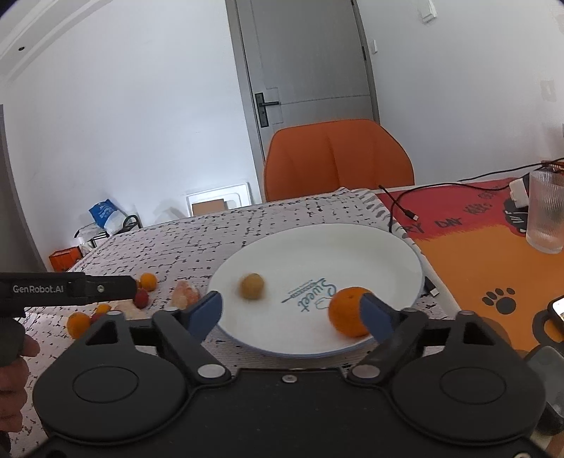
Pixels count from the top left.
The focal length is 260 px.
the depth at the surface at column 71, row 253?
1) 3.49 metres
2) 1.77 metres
2
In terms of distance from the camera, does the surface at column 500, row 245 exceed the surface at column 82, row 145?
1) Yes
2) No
2
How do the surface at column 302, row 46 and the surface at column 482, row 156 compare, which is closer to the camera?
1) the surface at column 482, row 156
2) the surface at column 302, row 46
1
